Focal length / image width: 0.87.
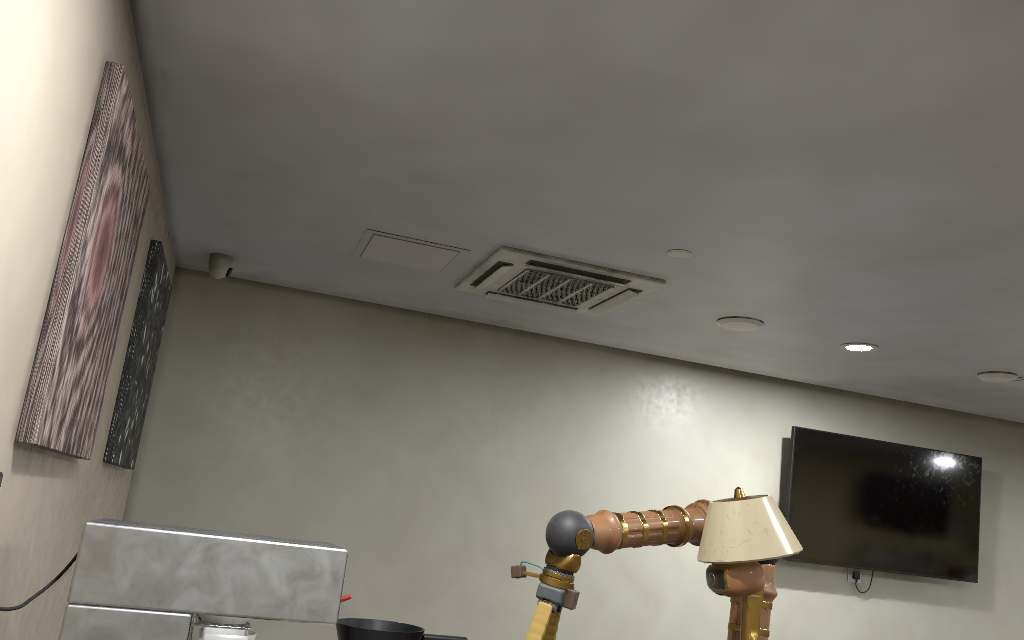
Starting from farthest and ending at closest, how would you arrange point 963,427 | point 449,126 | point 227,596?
point 963,427 → point 449,126 → point 227,596

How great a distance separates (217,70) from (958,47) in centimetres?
160.6

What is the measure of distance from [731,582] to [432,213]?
1620 millimetres

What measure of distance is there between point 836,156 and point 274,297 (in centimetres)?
273.3

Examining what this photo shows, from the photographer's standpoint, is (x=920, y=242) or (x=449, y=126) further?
(x=920, y=242)

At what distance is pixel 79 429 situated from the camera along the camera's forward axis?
2020 millimetres

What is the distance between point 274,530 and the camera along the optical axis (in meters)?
3.95

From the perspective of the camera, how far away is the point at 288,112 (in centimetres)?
230.9

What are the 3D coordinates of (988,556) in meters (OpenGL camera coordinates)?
(2.730, -1.355, -5.124)

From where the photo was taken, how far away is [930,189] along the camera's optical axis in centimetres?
231.6

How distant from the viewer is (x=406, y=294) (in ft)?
13.27

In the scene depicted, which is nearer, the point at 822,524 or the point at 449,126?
the point at 449,126

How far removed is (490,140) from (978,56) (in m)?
1.14

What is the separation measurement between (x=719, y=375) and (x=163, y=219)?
291.9 centimetres

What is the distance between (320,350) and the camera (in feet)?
13.65

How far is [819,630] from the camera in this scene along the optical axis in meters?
4.70

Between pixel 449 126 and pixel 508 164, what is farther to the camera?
pixel 508 164

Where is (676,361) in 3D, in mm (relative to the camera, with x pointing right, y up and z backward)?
(870, -219, -4730)

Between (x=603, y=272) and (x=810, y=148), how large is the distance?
3.973 ft

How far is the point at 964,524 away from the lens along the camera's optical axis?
16.223 feet

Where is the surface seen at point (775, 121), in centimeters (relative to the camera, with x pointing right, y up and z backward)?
(60.5, 45.6, -205.4)

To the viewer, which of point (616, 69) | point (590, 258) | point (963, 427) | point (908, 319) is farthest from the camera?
point (963, 427)

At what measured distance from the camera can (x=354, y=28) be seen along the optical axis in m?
1.87
